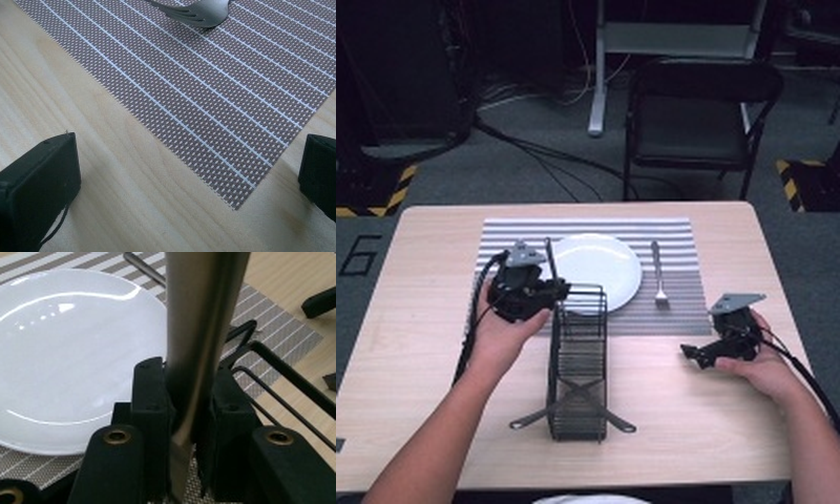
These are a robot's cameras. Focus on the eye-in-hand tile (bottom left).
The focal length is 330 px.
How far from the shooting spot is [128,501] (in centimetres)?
5.5

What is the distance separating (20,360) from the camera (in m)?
0.280

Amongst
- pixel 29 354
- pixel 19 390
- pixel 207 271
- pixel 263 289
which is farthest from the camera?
pixel 263 289

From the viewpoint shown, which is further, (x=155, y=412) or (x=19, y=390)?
(x=19, y=390)

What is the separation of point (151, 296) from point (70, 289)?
83 mm

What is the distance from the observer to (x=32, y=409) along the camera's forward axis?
0.257 meters

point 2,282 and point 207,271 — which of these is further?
point 2,282

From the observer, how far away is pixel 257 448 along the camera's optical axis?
7.2 cm

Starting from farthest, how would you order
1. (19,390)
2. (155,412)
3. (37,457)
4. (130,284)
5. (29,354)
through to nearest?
1. (130,284)
2. (29,354)
3. (19,390)
4. (37,457)
5. (155,412)

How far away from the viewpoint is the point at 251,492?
0.080m

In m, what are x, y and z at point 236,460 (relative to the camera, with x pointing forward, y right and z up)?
(0.082, 0.017, -0.020)

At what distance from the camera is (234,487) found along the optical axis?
0.276 ft

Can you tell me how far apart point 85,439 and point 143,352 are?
0.322 feet

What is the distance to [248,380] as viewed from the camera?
12.13 inches

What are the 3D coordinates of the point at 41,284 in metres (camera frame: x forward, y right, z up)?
(0.322, -0.126, 0.094)

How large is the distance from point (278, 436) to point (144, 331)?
0.249m

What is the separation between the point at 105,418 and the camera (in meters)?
0.259

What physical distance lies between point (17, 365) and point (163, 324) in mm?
136

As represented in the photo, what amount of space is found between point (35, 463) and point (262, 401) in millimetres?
194

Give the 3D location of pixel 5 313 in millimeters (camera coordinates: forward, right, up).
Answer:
(302, -154, 61)

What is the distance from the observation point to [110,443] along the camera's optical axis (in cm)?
7.0

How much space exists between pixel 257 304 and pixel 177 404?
1.024 feet

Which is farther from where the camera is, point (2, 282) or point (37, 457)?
point (2, 282)
